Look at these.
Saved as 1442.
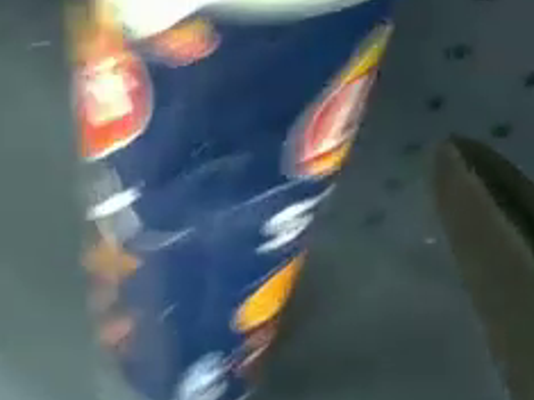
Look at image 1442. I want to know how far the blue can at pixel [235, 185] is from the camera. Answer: 17.6 centimeters
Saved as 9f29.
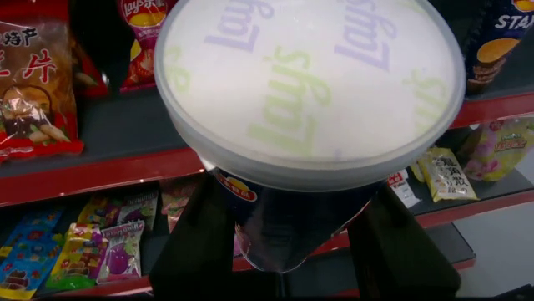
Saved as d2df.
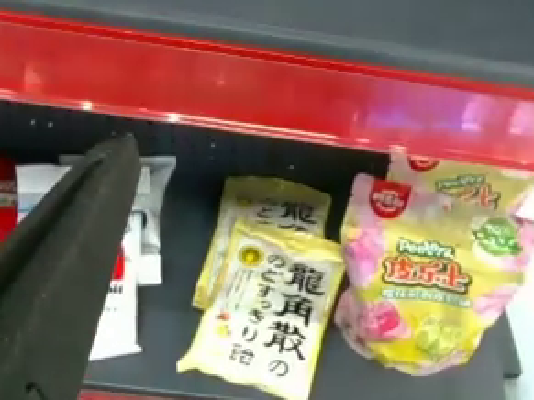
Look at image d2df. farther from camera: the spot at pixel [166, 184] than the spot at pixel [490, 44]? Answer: yep
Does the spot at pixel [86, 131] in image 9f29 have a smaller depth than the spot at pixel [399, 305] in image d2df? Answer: yep
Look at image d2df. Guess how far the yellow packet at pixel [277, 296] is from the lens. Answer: 65.9 centimeters
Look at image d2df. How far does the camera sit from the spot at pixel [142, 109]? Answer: 28.9 centimeters
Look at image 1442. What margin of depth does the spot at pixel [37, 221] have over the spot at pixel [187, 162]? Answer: 17.8 centimeters
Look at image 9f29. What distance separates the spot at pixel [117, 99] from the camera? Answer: 47.5 centimeters
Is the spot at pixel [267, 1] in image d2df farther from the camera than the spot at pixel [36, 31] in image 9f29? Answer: nope
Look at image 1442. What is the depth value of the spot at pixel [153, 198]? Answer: 18.3 centimeters
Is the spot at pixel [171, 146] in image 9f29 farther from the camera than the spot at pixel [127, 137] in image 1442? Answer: yep
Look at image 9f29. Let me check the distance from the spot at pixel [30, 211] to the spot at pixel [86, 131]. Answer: 57.8 centimeters
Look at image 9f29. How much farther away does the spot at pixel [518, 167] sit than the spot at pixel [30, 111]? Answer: 55.1 centimeters
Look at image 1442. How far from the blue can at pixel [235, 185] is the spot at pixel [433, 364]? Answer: 19.2 centimeters
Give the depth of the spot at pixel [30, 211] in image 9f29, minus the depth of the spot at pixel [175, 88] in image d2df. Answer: 49.1 centimeters
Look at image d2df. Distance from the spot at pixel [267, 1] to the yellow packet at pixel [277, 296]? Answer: 41.0 centimeters
